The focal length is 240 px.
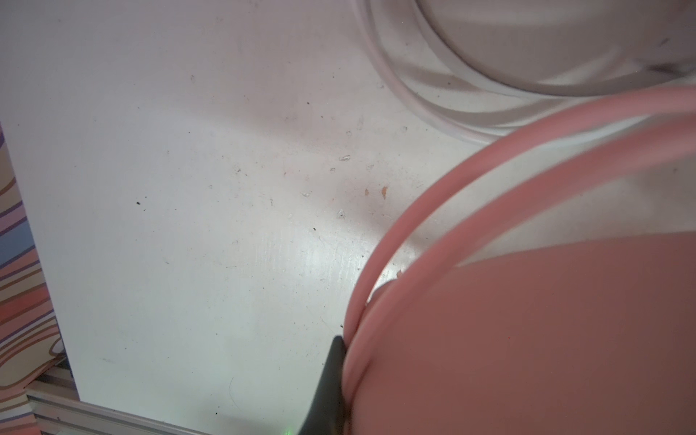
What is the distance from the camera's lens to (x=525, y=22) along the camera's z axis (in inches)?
5.33

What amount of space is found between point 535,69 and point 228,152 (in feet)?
0.664

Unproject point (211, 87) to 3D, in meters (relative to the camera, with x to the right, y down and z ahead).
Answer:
(-0.094, -0.080, 0.165)

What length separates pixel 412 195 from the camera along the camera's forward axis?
17.1 centimetres

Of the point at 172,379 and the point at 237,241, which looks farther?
the point at 172,379

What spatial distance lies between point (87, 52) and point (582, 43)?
312mm

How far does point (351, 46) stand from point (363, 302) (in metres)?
0.139

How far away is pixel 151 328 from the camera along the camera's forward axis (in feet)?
0.779

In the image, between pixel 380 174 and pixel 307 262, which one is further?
pixel 307 262

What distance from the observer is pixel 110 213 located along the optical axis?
204 millimetres

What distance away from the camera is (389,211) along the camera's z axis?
0.176m

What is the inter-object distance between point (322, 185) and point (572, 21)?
0.549ft

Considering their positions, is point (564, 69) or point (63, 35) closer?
point (564, 69)

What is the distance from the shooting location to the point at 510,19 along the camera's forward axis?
13.6 cm

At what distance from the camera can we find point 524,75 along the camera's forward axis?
142mm

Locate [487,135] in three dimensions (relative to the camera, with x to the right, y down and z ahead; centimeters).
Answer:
(8.7, -4.6, 15.4)

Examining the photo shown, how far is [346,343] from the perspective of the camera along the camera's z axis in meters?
0.086
